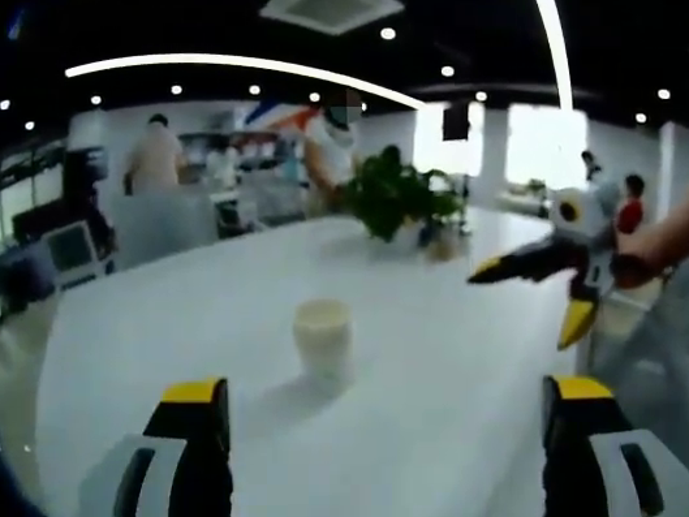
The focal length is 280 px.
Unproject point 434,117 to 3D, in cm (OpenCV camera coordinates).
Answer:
(176.6, -290.7, 495.6)

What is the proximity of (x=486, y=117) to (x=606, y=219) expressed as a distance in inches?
215.52

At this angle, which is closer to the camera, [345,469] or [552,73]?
[345,469]

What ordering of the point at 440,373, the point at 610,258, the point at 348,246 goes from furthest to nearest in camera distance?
the point at 348,246 → the point at 440,373 → the point at 610,258

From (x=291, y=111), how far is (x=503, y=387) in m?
5.87

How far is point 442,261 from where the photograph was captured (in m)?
0.81

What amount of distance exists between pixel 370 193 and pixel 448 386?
0.59 meters

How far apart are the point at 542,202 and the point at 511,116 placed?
262.8cm

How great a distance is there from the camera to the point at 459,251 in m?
0.83

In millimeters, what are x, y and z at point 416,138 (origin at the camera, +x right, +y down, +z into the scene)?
(1445, -2523, 5294)

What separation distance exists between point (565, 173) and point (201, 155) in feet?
20.99

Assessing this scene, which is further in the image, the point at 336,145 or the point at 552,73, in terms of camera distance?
the point at 552,73

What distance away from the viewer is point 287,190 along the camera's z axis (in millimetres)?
2666

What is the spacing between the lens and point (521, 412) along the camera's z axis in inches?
10.38

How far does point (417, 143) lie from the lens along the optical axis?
17.385ft

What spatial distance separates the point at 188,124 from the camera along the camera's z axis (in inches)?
152.62

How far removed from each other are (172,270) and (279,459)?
0.75m

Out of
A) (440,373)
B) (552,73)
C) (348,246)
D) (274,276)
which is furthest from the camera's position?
(552,73)

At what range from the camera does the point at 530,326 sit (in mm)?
443

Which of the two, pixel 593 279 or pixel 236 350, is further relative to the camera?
pixel 236 350

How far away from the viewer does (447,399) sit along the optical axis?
0.31 m

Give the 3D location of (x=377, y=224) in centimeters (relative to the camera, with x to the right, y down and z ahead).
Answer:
(9.7, -10.1, 82.4)

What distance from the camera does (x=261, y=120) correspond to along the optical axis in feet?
15.51
